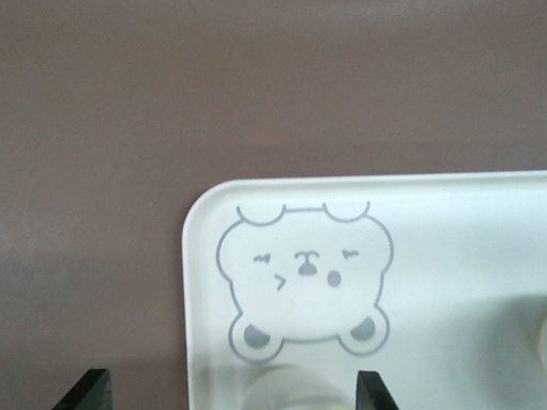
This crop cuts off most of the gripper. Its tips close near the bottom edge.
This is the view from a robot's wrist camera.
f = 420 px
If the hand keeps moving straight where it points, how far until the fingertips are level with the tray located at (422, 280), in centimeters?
About 8.7 centimeters
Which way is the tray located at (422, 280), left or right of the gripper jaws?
Right
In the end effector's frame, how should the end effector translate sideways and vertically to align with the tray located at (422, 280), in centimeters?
10.7 centimeters right, 2.8 centimeters up
